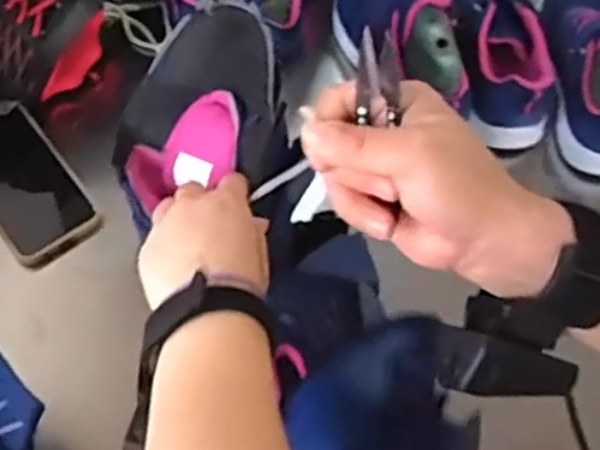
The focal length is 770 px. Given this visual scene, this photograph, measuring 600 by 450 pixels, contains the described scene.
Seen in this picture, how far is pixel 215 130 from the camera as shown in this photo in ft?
1.732

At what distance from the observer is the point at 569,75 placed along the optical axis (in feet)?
2.330

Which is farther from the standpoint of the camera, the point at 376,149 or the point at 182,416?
the point at 376,149

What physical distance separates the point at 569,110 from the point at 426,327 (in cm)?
32.8

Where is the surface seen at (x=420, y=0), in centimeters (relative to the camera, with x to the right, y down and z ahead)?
(10.4, -19.4, 65.8)

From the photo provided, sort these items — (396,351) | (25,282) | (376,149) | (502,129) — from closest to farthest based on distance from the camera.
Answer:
(376,149), (396,351), (25,282), (502,129)

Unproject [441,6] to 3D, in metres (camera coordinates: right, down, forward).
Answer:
(0.123, -0.189, 0.660)

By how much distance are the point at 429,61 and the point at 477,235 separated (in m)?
0.333

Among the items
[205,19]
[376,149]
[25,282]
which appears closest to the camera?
[376,149]

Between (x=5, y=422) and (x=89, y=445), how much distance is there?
0.621 ft

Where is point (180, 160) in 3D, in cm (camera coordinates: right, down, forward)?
(-8.4, -4.6, 53.7)

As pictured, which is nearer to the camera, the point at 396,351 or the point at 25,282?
the point at 396,351

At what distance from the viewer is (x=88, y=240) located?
0.642 m

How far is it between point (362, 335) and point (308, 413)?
8.8 centimetres

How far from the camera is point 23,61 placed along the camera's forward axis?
65.7 centimetres

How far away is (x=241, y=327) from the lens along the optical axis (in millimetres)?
357

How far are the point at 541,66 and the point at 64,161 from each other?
43.9cm

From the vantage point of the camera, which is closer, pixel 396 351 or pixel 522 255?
pixel 522 255

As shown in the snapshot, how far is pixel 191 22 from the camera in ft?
1.762

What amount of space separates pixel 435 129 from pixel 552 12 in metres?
0.472

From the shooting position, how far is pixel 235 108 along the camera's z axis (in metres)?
0.515

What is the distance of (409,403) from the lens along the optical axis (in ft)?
1.438

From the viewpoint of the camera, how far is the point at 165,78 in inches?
22.09
